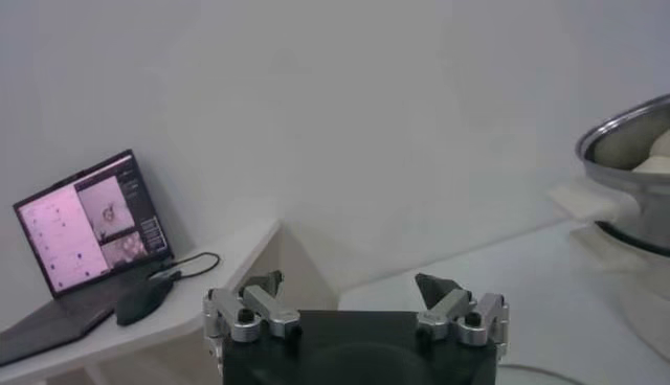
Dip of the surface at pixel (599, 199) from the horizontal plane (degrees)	8
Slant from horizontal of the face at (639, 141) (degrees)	88
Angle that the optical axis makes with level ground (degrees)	14
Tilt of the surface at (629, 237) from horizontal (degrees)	83
